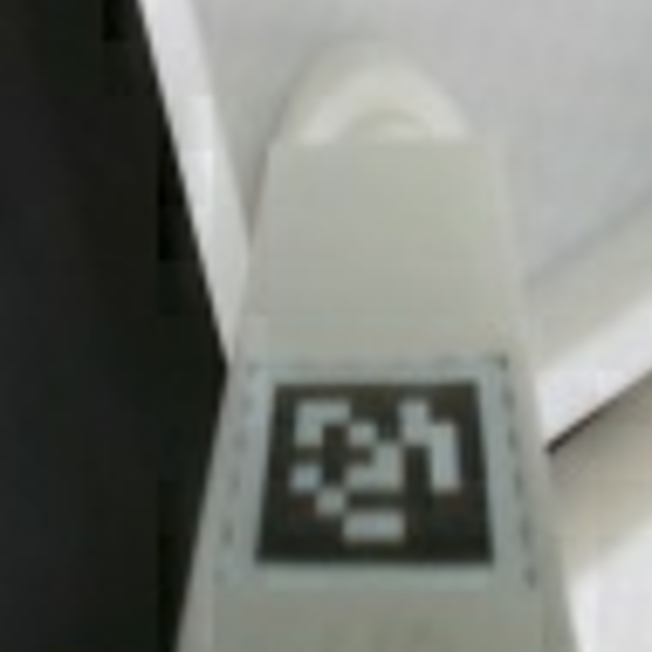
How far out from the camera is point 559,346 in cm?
17.2

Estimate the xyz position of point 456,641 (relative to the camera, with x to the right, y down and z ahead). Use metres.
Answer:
(0.010, 0.013, 0.082)

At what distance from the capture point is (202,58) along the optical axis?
0.549 ft

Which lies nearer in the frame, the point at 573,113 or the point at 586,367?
the point at 586,367

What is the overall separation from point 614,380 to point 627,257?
1.9 centimetres

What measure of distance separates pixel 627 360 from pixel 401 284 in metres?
0.07

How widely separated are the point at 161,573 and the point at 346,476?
11.0cm

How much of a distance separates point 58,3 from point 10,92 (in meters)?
0.01

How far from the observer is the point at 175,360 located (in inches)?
7.67

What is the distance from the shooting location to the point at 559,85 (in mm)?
192

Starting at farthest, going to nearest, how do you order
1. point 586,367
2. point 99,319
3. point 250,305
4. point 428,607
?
point 99,319 → point 586,367 → point 250,305 → point 428,607

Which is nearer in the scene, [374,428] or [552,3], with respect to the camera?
[374,428]

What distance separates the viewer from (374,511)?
0.305 feet

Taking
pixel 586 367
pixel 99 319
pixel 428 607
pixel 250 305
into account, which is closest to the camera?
pixel 428 607

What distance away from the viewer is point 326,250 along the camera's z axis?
12.4 centimetres

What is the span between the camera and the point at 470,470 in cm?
9.6

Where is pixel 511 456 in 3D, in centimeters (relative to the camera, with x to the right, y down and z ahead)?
(1.7, 0.7, 9.7)

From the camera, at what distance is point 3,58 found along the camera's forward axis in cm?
18.4

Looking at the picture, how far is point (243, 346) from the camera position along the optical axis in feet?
0.36

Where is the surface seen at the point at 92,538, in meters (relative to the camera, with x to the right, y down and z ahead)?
(-0.043, 0.022, 0.198)

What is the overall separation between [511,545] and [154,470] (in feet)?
0.39

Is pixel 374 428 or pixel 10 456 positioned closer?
pixel 374 428
